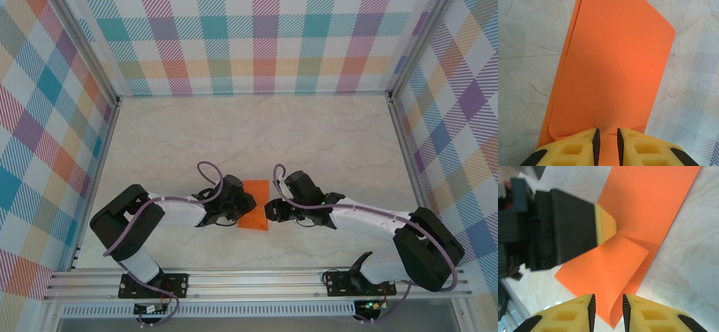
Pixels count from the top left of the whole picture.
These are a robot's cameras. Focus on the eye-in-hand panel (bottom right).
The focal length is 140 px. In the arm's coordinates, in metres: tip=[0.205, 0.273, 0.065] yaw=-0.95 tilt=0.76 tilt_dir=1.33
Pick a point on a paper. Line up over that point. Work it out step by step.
Paper: at (615, 269)
Spot straight below the gripper: (637, 287)
Gap right in the image ~ -0.026 m
Gap up in the image ~ 0.017 m
Image right, in the arm's axes = (cos(yaw), sin(yaw)) = (cos(-0.95), sin(-0.95)) = (0.582, -0.813)
Image up, in the arm's axes = (-sin(yaw), cos(yaw)) = (0.813, 0.582)
Move = gap right * image right + gap up * image up = -0.026 * (0.582, -0.813) + 0.017 * (0.813, 0.582) = (-0.001, 0.031) m
Goal = tip + move = (0.205, 0.273) + (-0.001, 0.031) = (0.204, 0.304) m
Length of the move = sqrt((-0.001)**2 + 0.031**2) = 0.031 m
Lined up before moving (within 0.02 m)? 0.031 >= 0.02, so no
